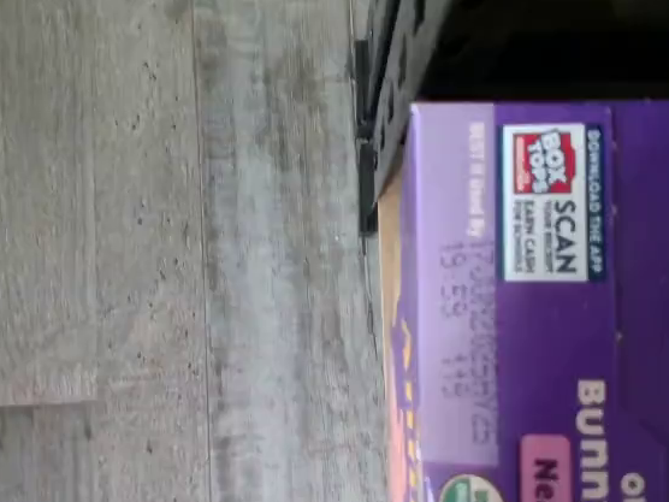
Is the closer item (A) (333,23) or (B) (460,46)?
(B) (460,46)

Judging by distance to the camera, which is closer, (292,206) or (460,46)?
(460,46)

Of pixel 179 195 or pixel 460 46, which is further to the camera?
pixel 179 195

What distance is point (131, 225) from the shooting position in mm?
394

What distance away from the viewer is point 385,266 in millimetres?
323

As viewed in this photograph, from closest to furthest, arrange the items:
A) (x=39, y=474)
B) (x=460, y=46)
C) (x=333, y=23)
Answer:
(x=460, y=46), (x=39, y=474), (x=333, y=23)

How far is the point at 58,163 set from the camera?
397 mm

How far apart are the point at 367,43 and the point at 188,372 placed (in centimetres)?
19.5

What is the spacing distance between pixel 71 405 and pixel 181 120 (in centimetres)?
16.2

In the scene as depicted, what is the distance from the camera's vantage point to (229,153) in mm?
401

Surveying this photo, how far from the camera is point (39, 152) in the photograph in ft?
1.305

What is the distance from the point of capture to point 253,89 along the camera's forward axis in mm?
405

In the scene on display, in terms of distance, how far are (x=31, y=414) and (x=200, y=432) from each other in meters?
0.087

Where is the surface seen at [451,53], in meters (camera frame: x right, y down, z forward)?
(0.040, -0.067, 0.249)

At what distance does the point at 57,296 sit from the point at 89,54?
133 millimetres

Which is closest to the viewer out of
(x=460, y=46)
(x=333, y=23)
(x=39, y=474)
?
(x=460, y=46)

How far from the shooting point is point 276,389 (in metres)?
0.386

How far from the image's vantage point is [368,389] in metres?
0.388

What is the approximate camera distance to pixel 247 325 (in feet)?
1.278

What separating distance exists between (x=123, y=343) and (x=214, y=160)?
0.359 ft

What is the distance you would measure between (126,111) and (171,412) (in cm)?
16.4

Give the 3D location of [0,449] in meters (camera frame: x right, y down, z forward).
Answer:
(-0.173, 0.103, 0.379)

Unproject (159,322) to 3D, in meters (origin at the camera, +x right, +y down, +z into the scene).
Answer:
(-0.093, 0.038, 0.388)
